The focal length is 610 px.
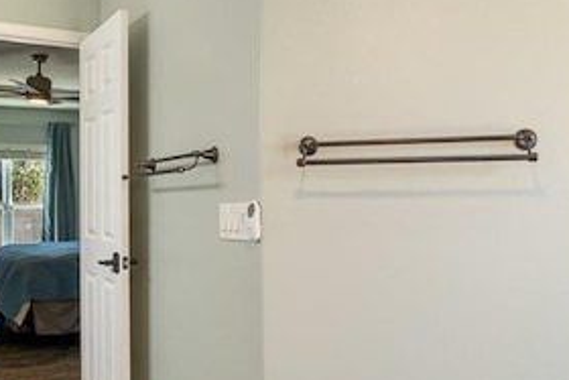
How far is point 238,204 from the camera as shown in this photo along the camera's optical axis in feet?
6.78

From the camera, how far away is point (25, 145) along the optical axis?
24.1ft

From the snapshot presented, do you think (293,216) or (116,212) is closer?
(293,216)

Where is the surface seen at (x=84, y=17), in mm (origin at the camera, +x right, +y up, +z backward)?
(-1121, 960, -3319)

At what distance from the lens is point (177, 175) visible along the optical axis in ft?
8.18

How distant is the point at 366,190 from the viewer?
188 centimetres

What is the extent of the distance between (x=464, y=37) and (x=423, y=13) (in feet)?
0.45

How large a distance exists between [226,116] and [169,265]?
0.77 m

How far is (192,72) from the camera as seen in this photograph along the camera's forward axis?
2.38 metres

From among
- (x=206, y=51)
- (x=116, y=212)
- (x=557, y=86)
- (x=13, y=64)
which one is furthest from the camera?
(x=13, y=64)

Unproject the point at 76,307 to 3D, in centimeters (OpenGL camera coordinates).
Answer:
(-171, -96, -484)

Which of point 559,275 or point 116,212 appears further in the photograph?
point 116,212

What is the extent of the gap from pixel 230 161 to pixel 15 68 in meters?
4.21

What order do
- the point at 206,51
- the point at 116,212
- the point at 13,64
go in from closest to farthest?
the point at 206,51 < the point at 116,212 < the point at 13,64

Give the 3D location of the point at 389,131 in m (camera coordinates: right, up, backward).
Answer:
(0.30, 0.18, -1.86)

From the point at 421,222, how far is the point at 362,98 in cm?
41

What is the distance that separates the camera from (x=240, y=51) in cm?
206

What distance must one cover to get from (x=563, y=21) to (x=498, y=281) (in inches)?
29.5

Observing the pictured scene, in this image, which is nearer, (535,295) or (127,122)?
(535,295)

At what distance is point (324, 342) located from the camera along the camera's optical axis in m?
1.91

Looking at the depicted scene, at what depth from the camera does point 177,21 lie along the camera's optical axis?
2.50 metres

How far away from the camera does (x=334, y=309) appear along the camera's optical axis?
6.25 ft

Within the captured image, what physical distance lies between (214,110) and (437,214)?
0.88 meters
